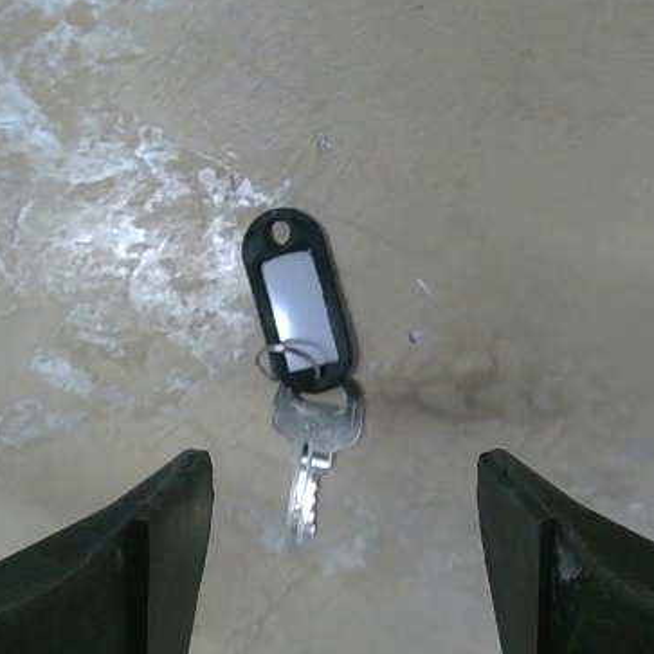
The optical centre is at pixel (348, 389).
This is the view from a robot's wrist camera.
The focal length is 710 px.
so where's the silver key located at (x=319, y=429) relative to the camera? x, y, z please, in mm, axes x right, y down, z forward.
-8, 11, 195
I need the 3D location of the black white-labelled key tag in the camera's coordinate frame (x right, y down, z forward). What is it in mm?
-15, -31, 184
